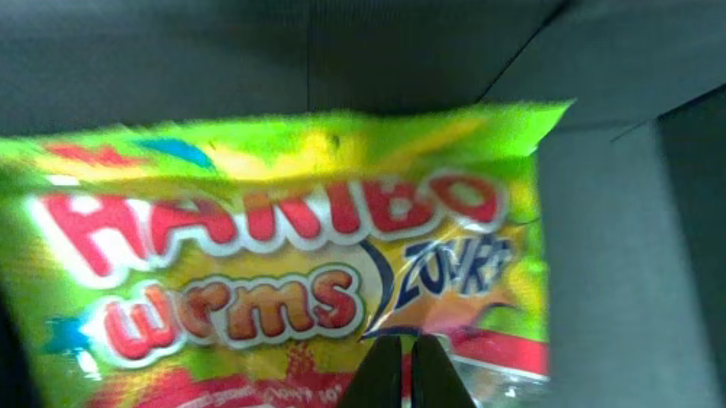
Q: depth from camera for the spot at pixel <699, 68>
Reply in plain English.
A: Roughly 0.109 meters from the viewpoint.
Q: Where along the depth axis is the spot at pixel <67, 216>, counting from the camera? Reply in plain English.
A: The spot at pixel <67, 216> sits about 0.108 meters away.
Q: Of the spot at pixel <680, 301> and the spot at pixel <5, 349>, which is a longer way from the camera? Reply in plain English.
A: The spot at pixel <680, 301> sits farther back.
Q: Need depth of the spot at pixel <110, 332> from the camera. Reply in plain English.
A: Its depth is about 0.106 meters.
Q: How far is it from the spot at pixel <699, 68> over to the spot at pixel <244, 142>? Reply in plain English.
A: 0.113 meters or so.
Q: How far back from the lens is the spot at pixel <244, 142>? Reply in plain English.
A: The camera is 0.109 meters from the spot at pixel <244, 142>.
